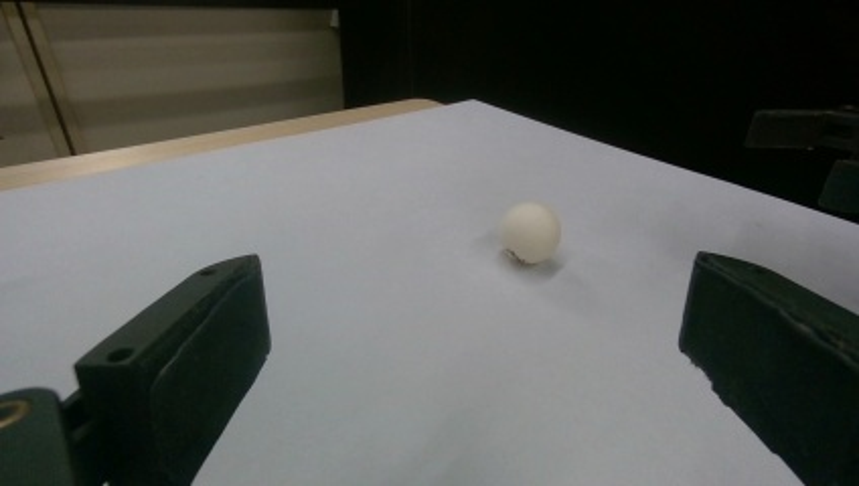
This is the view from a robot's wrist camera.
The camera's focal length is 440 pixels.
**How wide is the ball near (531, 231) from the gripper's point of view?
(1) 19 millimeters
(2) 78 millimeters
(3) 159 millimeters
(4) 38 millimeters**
(4)

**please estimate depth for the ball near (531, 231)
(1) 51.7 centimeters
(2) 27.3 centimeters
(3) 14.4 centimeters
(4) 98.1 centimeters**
(2)

